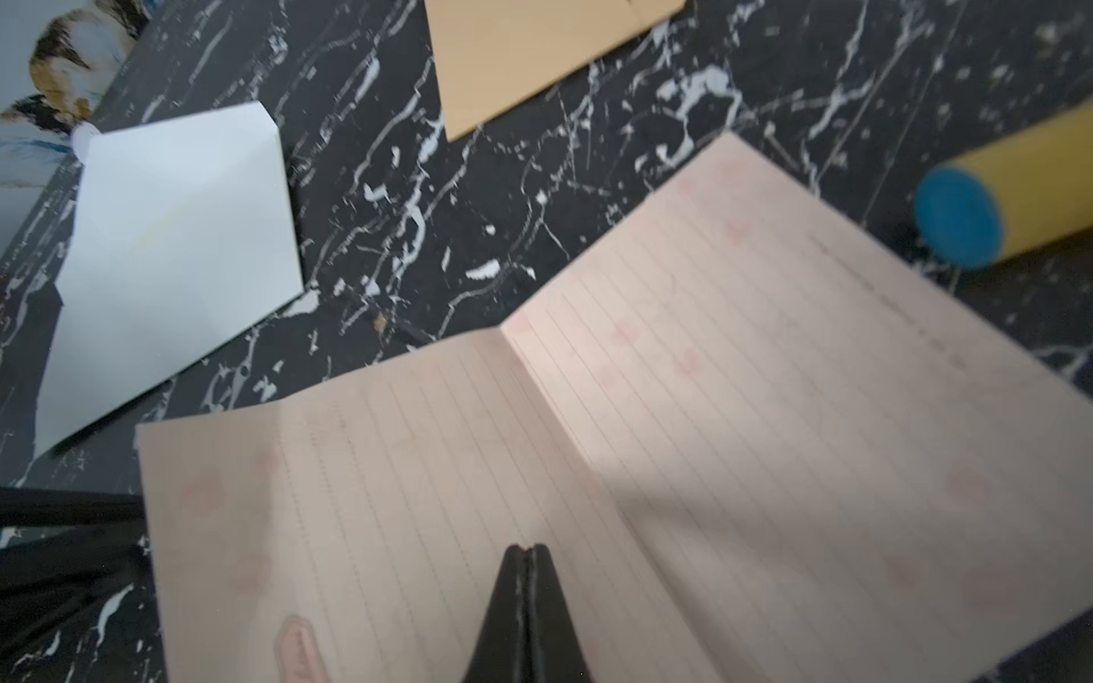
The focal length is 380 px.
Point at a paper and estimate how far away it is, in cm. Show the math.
Location: (180, 266)
Opposite edges: (122, 130), (173, 374)
Size in the image = √((173 - 122)² + (374 - 130)²) = 249 px
Physical size ≈ 14.8 cm
Distance from the camera = focal length × physical size / size in the image = 380 × 14.8 / 249 = 22.6 cm
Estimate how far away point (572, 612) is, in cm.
9.9
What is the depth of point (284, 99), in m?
0.24
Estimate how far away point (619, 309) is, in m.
0.13
